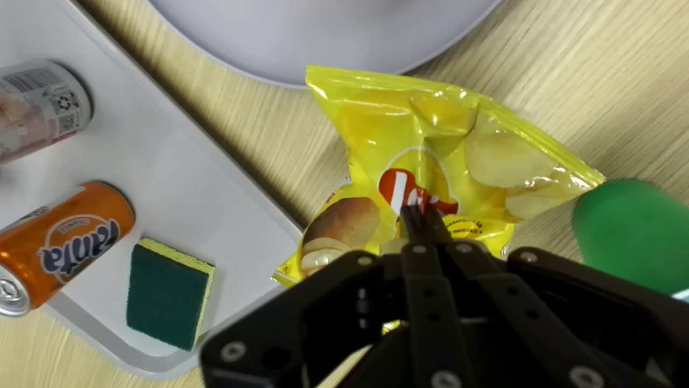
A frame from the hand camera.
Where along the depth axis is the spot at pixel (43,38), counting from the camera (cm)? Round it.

28

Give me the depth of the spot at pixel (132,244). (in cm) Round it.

36

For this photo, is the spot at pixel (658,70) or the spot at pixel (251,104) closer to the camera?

spot at pixel (658,70)

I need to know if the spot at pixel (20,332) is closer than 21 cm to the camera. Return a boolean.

false

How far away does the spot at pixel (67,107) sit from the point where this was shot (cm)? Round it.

27

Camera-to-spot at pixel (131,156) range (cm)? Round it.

31

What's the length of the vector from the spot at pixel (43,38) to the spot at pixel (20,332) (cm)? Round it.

38

